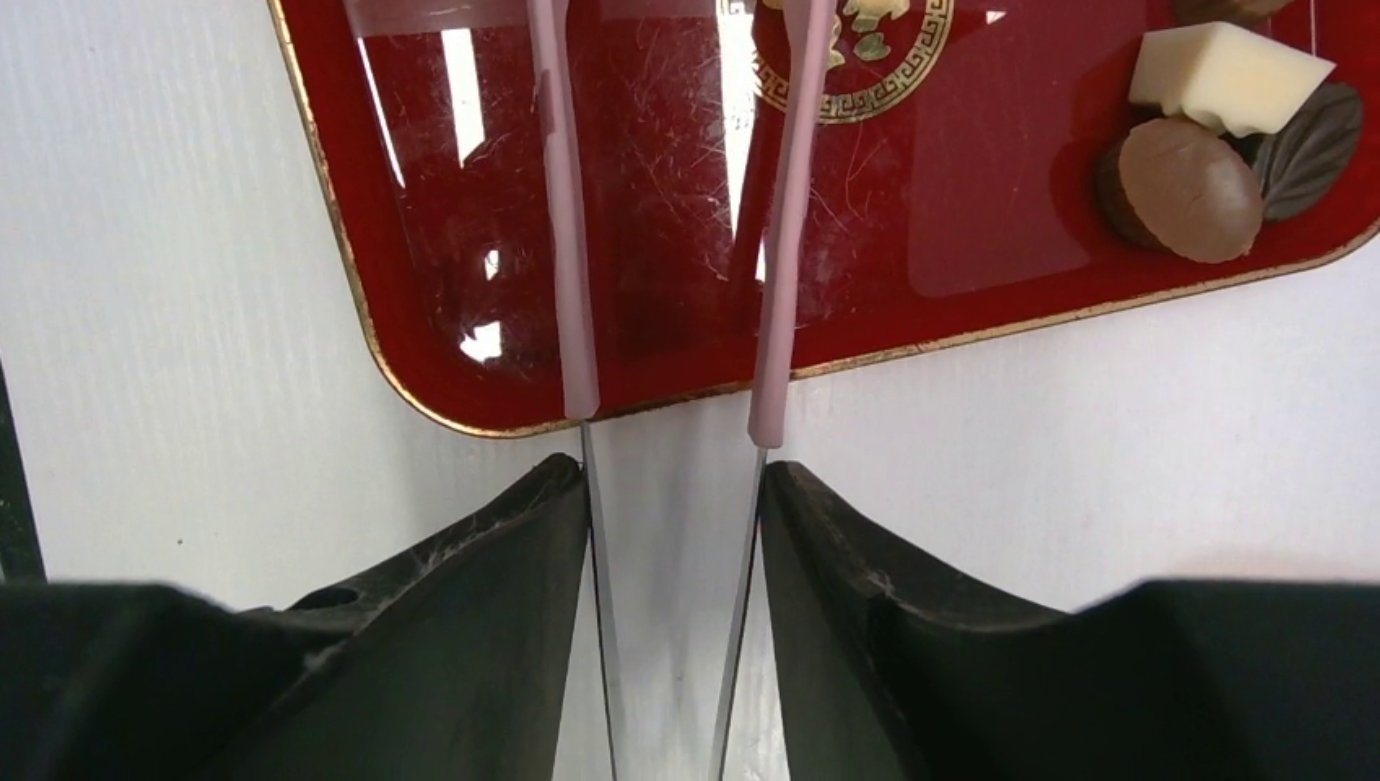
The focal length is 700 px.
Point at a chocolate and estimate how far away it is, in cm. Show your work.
Pixel: (1175, 179)
Endpoints: (1165, 249), (1200, 127)
Size in the image = sqrt((1200 - 1165)^2 + (249 - 127)^2) = 127 px
True size ≈ 2.7 cm
Depth = focal length * true size / size in the image = 700 * 2.7 / 127 = 14.9 cm
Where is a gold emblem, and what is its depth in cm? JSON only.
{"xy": [884, 56], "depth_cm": 16.3}
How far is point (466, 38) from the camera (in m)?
0.161
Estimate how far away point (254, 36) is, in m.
0.162
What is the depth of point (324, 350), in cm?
17.6
